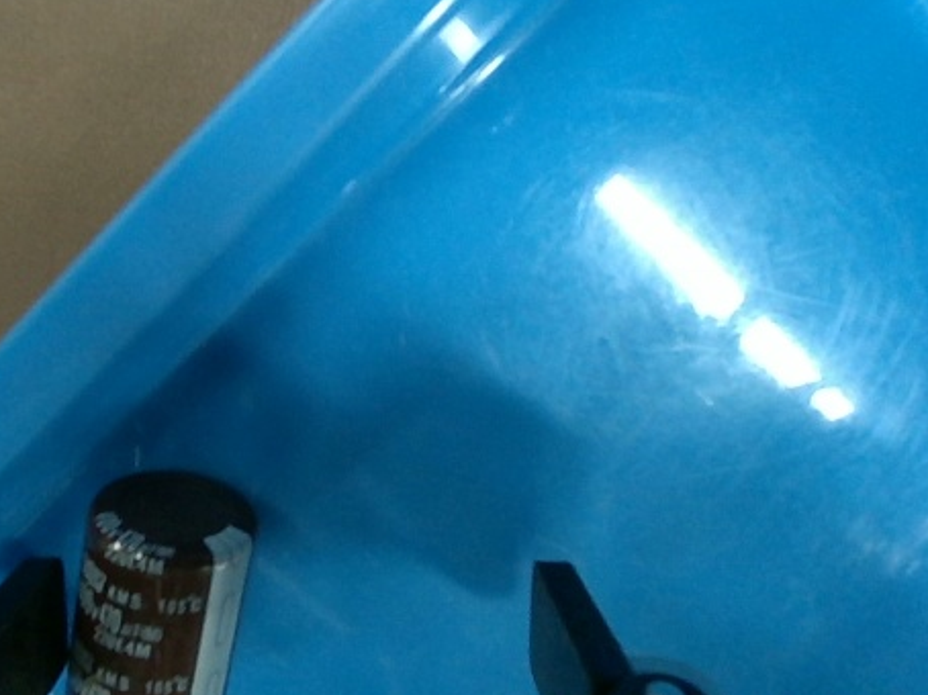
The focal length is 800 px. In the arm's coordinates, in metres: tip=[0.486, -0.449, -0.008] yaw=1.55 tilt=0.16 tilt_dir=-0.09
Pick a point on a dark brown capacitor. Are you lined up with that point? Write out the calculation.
Dark brown capacitor: pixel (156, 624)
Going straight down, the gripper lands at: (298, 606)
Offset right in the image ≈ -0.021 m
Offset up in the image ≈ 0.018 m (measured parallel to the ground, though from here the point appears below the landing spot)
Image right, in the arm's axes = (cos(yaw), sin(yaw)) = (cos(1.55), sin(1.55)) = (0.021, 1.000)
Image up, in the arm's axes = (-sin(yaw), cos(yaw)) = (-1.000, 0.021)
Move = offset right × image right + offset up × image up = -0.021 × (0.021, 1.000) + 0.018 × (-1.000, 0.021) = (-0.018, -0.021) m
Goal = tip + move = (0.486, -0.449) + (-0.018, -0.021) = (0.468, -0.470) m
Distance to move = √((-0.018)² + (-0.021)²) = 0.028 m
Lined up (within 0.02 m)? 0.028 ≥ 0.02, so no
